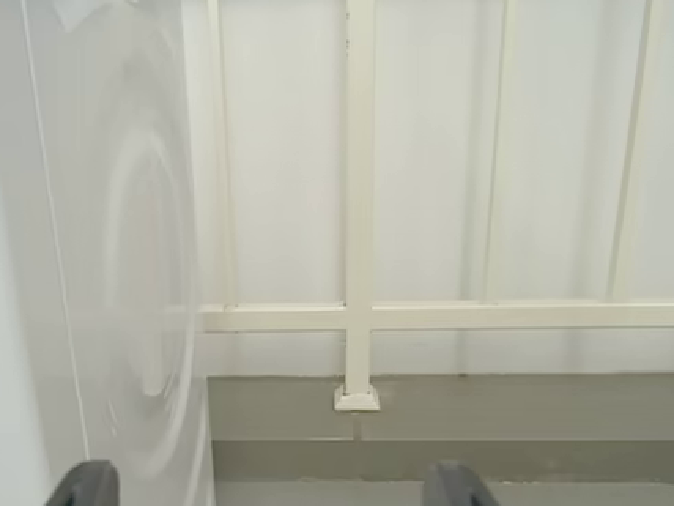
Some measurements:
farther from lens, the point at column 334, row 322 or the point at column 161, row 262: point at column 334, row 322
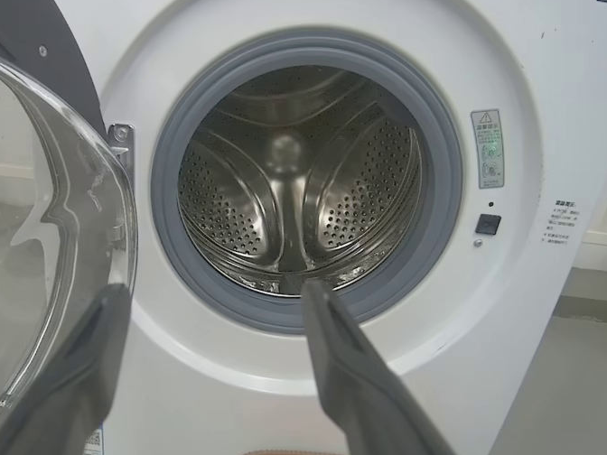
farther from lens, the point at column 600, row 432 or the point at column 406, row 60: point at column 600, row 432
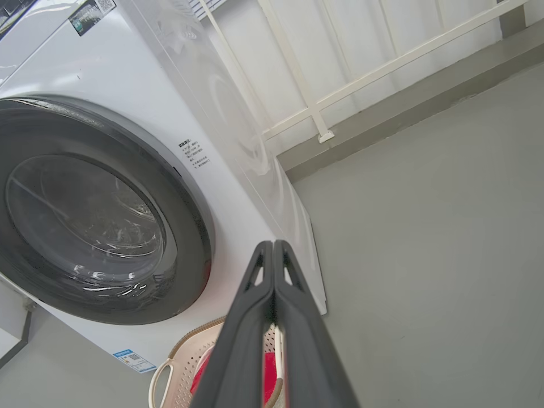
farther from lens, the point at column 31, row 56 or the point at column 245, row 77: point at column 245, row 77
